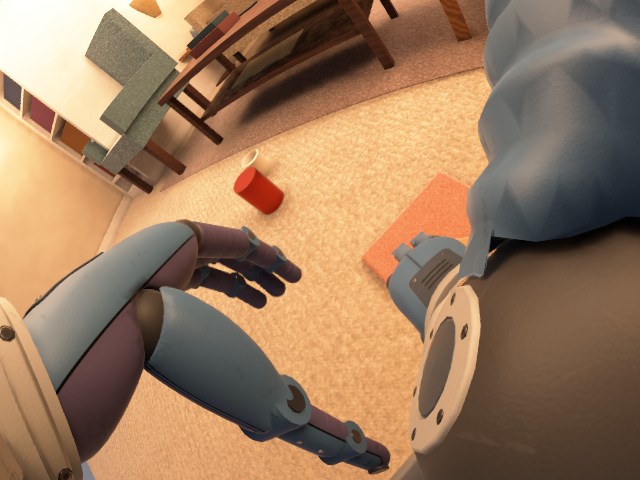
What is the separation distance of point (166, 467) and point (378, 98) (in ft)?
5.102

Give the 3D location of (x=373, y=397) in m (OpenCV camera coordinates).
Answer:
(0.109, 0.322, 0.568)

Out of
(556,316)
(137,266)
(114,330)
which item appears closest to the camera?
(556,316)

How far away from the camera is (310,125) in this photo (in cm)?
122.5

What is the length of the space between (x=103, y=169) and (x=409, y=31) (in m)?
2.806

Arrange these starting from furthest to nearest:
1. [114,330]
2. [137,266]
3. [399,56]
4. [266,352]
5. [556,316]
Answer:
1. [399,56]
2. [266,352]
3. [137,266]
4. [114,330]
5. [556,316]

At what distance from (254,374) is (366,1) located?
1.571 m

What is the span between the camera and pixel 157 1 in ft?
7.240

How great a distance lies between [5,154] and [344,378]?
10.713 ft

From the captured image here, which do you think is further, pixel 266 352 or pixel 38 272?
pixel 38 272

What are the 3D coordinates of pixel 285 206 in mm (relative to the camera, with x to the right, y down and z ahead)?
(-118, -115, 1049)

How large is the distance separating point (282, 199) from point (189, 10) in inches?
122.18

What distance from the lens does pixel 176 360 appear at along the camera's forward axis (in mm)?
73

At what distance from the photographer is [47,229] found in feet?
6.686

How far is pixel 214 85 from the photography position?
284.1cm

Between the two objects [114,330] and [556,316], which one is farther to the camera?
[114,330]

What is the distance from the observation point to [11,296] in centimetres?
168.8

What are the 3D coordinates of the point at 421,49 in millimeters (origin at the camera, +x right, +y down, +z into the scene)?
(409, -768, 1032)

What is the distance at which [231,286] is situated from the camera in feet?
0.680

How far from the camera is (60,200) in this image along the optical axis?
2153 millimetres

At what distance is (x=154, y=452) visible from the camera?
33.89 inches

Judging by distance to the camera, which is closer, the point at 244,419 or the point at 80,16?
the point at 244,419

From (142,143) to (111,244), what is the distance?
1396 mm
